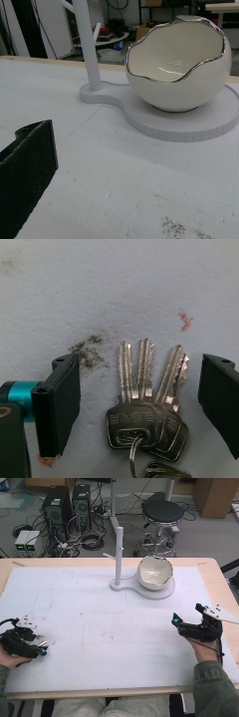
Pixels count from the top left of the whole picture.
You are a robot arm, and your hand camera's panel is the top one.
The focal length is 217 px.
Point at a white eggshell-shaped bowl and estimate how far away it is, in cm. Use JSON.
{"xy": [178, 70], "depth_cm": 31.4}
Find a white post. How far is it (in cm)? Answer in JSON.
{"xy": [88, 45], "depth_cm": 32.2}
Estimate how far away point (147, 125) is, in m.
0.27
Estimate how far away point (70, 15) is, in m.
2.44
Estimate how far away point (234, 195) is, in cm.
19.1
